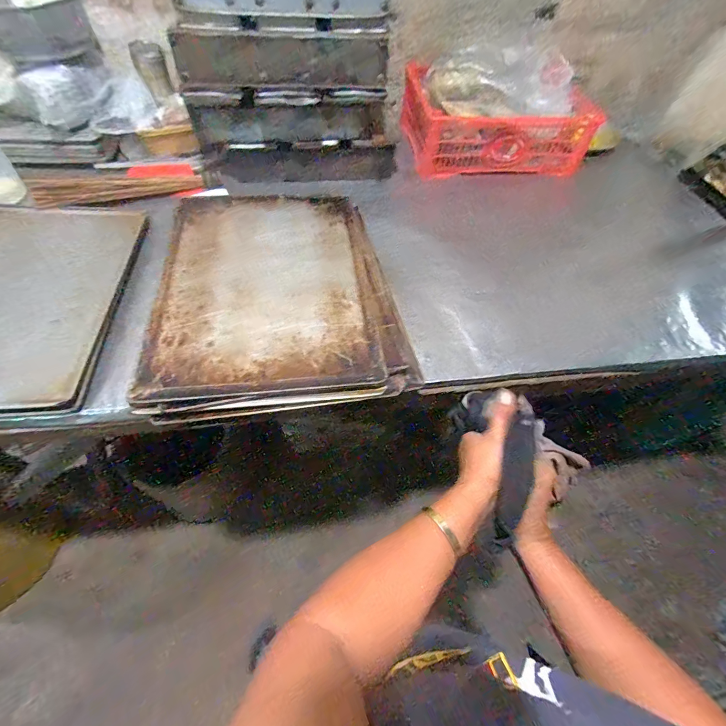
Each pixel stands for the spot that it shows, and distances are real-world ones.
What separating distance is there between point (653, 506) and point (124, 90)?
201.3cm

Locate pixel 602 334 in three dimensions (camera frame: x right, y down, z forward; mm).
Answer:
(478, -57, 716)

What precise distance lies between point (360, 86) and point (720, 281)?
0.840 metres

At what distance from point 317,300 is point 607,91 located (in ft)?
4.461

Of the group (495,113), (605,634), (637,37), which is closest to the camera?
(605,634)

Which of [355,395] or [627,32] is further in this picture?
[627,32]

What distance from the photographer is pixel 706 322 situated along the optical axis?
0.688 m

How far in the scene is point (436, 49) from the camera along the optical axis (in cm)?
92.6

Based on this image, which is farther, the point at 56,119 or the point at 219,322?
the point at 56,119

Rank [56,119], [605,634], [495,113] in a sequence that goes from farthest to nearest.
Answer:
[495,113], [56,119], [605,634]

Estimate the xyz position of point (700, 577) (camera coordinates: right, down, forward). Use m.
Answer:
(1.092, 0.696, 1.163)

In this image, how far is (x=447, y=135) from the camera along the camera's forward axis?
34.26 inches

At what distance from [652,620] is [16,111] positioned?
2.218m

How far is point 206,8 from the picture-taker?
58.8 cm

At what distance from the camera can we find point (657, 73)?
1031 mm

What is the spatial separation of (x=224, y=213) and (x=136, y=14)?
0.583 metres

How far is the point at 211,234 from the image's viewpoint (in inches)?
24.90

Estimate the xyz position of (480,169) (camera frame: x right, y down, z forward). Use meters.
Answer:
(0.304, -0.500, 0.928)

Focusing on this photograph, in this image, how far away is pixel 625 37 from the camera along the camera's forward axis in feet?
3.428

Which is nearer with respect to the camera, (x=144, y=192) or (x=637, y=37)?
(x=144, y=192)

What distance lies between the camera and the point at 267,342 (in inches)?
20.32

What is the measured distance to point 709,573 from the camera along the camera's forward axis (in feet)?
3.768

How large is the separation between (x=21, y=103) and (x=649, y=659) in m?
1.332
